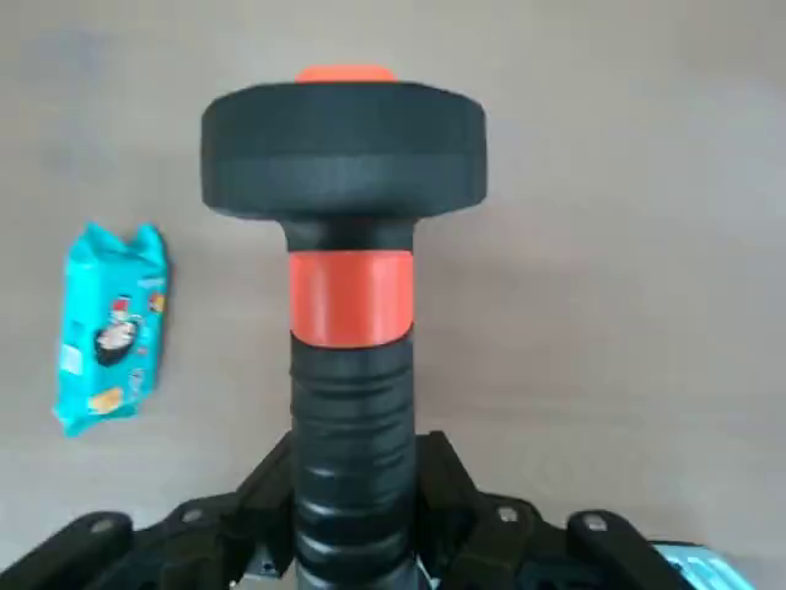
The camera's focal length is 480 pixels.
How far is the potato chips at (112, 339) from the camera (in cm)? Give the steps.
Real size ≈ 11.5 cm
Endpoints: (105, 420), (121, 237)
Size in pixels = √((121 − 105)² + (420 − 237)²) = 184 px
Depth = focal length × real size ÷ size in pixels = 480 × 11.5 ÷ 184 = 30.0 cm
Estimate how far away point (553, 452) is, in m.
0.365
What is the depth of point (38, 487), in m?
0.343
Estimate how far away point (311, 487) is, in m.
0.101
